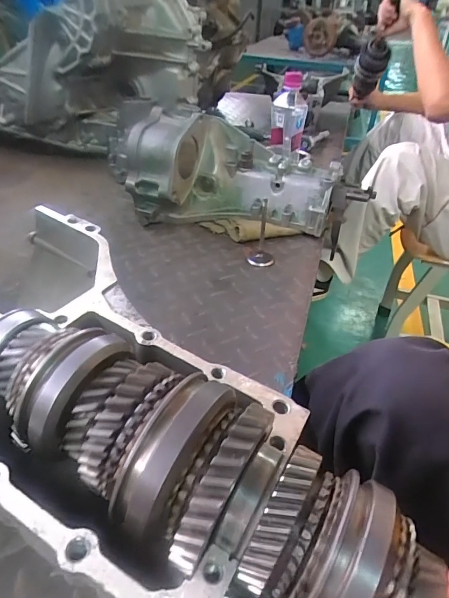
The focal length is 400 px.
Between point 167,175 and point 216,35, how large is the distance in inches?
32.20

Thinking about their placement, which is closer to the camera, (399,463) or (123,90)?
(399,463)

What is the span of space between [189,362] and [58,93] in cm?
79.0

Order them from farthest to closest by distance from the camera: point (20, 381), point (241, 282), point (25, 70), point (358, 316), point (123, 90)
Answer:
point (358, 316) → point (123, 90) → point (25, 70) → point (241, 282) → point (20, 381)

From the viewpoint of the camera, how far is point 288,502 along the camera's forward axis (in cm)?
16.3

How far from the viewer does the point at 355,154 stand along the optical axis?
1.394 m

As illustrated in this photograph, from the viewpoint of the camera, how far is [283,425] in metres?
0.225

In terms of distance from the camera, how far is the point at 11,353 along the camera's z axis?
0.694ft

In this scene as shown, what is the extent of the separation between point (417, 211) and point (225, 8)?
919 mm

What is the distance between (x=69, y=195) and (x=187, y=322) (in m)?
0.420

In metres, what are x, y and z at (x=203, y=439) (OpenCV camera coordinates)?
(-0.009, 0.061, 0.172)

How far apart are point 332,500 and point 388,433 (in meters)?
0.137

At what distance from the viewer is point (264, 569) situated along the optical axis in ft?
0.519

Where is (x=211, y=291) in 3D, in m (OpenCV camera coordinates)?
(-0.016, -0.009, 0.502)

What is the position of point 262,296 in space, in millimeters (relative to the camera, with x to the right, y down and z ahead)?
(48, -4, 496)

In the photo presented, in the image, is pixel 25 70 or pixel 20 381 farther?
pixel 25 70

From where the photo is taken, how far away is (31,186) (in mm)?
750

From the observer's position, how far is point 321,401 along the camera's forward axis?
357 mm

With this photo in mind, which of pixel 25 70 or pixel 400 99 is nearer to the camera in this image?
pixel 25 70

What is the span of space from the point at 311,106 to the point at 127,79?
54.8 cm

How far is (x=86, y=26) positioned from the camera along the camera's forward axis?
28.66 inches

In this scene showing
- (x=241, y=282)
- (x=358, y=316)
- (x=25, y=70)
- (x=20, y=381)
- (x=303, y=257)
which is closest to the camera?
(x=20, y=381)

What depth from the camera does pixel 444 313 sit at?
1.496 metres
